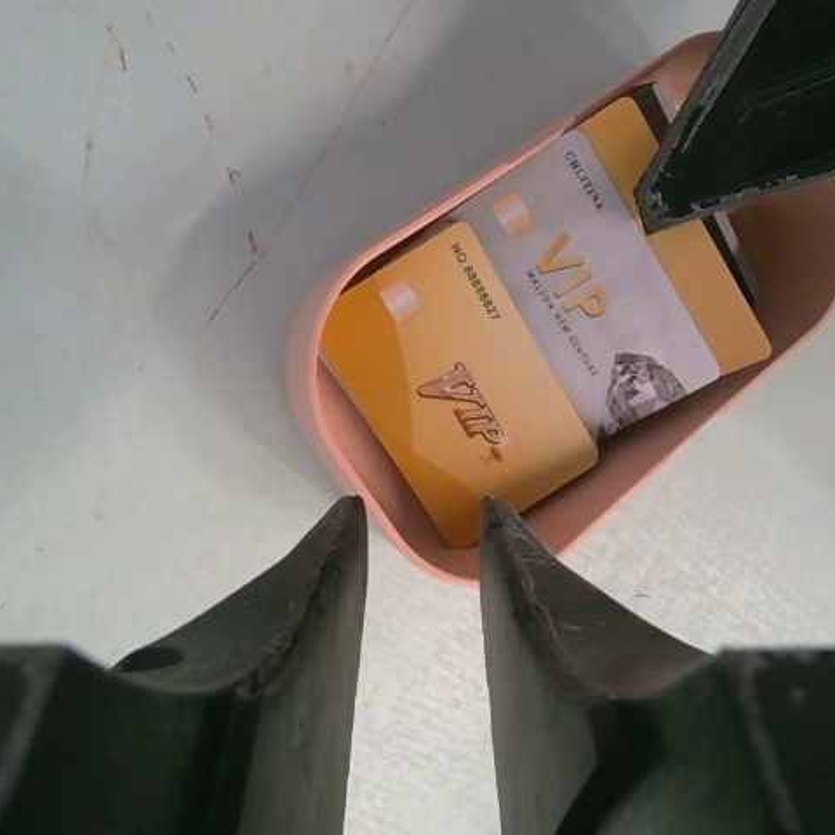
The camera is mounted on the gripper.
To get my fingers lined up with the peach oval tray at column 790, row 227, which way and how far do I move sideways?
Right: 0.128 m
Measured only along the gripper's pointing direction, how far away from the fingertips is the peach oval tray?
Roughly 0.134 m
